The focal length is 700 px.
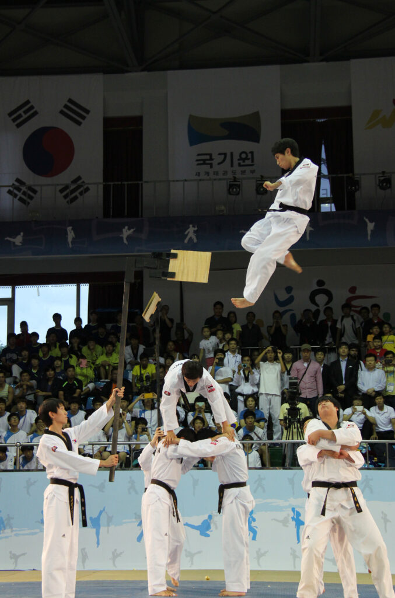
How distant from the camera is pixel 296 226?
220 inches

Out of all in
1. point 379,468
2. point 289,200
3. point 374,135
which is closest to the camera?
point 289,200

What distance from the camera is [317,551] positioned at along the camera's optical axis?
5.82m

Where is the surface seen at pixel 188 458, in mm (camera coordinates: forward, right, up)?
(7309, -92, -1674)

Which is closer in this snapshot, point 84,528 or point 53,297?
point 84,528

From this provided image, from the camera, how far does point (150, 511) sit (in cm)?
694

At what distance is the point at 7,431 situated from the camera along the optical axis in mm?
10883

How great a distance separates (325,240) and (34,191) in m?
6.69

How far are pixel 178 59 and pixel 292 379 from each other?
10.3 metres

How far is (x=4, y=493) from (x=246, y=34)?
12342 mm

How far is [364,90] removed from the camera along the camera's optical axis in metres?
15.4

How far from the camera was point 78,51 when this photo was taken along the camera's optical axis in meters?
16.9

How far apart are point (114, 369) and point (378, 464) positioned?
5.28 metres

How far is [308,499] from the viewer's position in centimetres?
619

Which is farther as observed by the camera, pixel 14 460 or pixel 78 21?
pixel 78 21

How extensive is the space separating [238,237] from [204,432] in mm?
6897

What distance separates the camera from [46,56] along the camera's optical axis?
17641 mm

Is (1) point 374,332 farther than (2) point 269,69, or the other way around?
(2) point 269,69

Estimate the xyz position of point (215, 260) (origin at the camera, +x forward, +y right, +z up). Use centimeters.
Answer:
(1656, 43, 92)

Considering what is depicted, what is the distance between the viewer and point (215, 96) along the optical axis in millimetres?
15742

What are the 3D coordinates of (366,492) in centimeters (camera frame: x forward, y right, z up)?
(899, 218, -250)

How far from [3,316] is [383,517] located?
11.1m

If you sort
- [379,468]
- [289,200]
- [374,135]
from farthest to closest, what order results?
[374,135] > [379,468] > [289,200]
